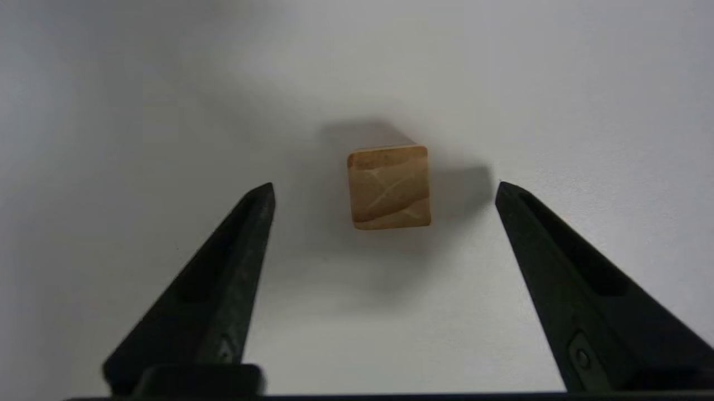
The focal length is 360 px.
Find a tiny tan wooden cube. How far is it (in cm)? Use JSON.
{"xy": [389, 186], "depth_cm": 11.2}
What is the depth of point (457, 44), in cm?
12.9
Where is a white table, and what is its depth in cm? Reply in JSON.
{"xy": [139, 111], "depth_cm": 14.0}
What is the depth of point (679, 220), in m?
0.134
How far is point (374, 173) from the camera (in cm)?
11.1
